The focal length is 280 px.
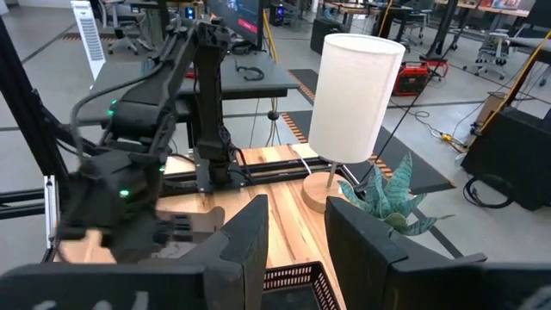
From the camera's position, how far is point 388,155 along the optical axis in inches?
101.86

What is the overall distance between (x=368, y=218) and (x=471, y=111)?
429.9cm

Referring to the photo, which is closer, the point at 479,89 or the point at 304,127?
the point at 304,127

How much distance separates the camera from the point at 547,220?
6.502 ft

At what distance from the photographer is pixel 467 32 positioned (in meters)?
5.19

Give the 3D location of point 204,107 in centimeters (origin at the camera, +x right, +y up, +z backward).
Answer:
(-15.4, 11.3, -63.1)

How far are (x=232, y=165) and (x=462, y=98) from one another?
4.23 meters

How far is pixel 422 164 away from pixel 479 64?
344.6 centimetres

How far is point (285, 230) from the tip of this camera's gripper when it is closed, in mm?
600

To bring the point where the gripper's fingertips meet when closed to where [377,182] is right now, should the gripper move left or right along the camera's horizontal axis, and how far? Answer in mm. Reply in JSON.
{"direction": "right", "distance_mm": 183}

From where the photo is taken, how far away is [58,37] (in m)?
4.84

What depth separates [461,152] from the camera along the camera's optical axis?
2.69m

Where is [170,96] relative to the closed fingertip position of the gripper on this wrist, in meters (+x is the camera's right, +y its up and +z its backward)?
(-0.159, 0.107, -0.295)

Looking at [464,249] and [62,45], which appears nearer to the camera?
[464,249]

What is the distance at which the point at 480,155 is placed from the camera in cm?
226.0

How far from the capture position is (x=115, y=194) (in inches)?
12.58

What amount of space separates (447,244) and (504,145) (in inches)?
37.81

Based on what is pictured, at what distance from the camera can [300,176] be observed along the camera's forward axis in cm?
85.2

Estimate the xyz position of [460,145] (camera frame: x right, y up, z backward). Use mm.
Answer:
(1868, 115, -2774)

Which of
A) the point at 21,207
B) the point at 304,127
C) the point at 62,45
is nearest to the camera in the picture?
the point at 21,207

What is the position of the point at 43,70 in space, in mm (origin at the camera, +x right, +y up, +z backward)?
(-3104, 1181, -3753)

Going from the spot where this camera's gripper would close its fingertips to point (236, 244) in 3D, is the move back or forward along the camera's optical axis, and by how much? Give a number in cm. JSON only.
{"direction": "back", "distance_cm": 4.2}

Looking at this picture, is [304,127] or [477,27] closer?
[304,127]

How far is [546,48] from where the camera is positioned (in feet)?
6.91

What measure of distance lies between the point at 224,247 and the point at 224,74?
116.3 centimetres

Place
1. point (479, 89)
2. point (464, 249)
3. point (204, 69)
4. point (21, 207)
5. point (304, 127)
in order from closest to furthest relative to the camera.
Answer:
point (204, 69), point (21, 207), point (464, 249), point (304, 127), point (479, 89)

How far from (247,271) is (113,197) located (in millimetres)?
313
